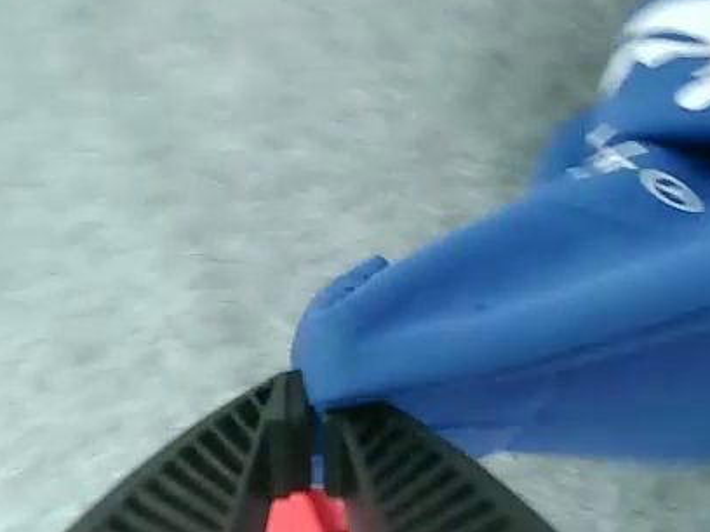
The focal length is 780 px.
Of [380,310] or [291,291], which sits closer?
[380,310]

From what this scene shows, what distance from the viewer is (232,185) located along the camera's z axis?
13.43 inches

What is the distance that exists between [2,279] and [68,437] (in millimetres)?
82

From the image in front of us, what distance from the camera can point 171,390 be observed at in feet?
1.113

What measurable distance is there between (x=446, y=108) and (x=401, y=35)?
3.8cm

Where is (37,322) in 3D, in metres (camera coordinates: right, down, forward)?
(-0.146, 0.026, 0.363)

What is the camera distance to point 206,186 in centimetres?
34.4

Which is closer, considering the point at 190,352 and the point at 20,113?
the point at 190,352

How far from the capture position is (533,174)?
1.001 feet

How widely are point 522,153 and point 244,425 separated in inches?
8.59

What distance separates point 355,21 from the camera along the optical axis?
1.088ft

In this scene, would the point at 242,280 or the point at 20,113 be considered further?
the point at 20,113

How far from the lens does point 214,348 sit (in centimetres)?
33.5

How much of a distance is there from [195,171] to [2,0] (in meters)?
0.141

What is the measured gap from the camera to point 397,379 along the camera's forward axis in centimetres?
12.5

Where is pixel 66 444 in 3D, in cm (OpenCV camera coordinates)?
(-12.8, 8.0, 35.2)

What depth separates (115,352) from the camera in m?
0.349

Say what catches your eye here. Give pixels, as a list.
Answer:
- blue shirt [636,313]
